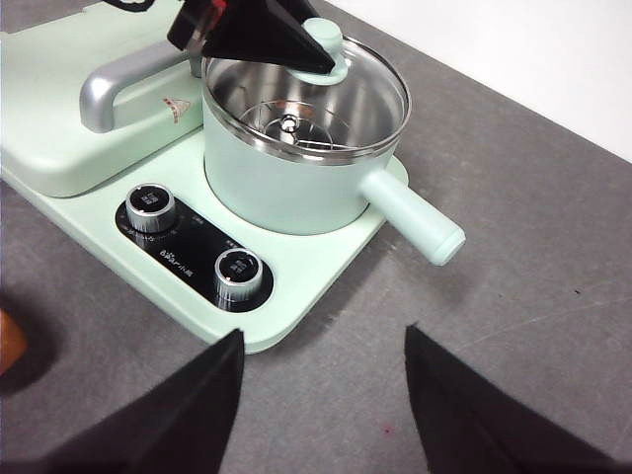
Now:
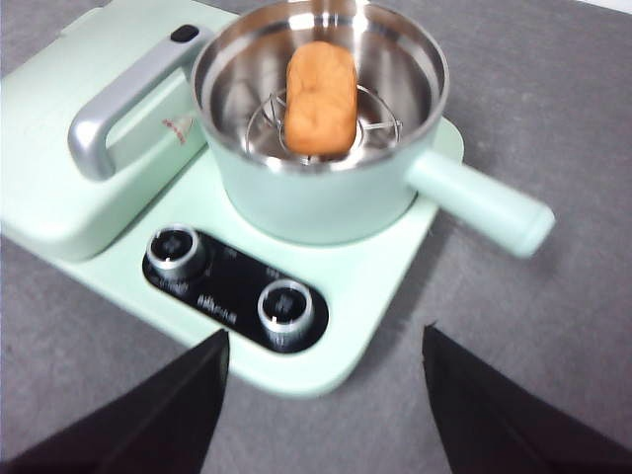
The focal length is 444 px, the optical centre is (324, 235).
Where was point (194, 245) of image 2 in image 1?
[169, 204]
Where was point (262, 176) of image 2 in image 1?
[247, 152]
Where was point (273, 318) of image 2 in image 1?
[226, 277]
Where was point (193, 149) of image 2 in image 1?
[184, 129]
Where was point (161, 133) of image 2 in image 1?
[160, 108]
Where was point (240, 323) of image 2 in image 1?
[194, 280]
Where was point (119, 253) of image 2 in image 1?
[96, 199]
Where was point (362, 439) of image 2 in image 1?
[278, 405]
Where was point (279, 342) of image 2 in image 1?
[226, 297]
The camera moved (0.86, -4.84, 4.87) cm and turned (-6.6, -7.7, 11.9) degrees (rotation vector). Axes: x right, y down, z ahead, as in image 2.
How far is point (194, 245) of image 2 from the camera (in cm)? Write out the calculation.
Same point in image 1: (169, 204)
Lens distortion: small
Without the rotation = (169, 204) rotated by (6.6, 7.7, -11.9) degrees = (224, 180)
Parallax in y = 180 - 245 = -65 px
Pixels from centre = 180 - 235 = -55 px
Depth = (focal length * move down - pixels from centre * move ahead) / parallax = (444 * (-4.84) - (-55) * 4.87) / (-65) = (-2148.96 - (-267.85)) / (-65) = -1881.11 / (-65) = 28.9 cm
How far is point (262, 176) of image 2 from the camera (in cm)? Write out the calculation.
Same point in image 1: (247, 152)
Lens distortion: small
Without the rotation = (247, 152) rotated by (6.6, 7.7, -11.9) degrees = (285, 112)
Parallax in y = 112 - 176 = -64 px
Pixels from centre = 112 - 235 = -123 px
Depth = (focal length * move down - pixels from centre * move ahead) / parallax = (444 * (-4.84) - (-123) * 4.87) / (-64) = (-2148.96 - (-599.01)) / (-64) = -1549.95 / (-64) = 24.2 cm
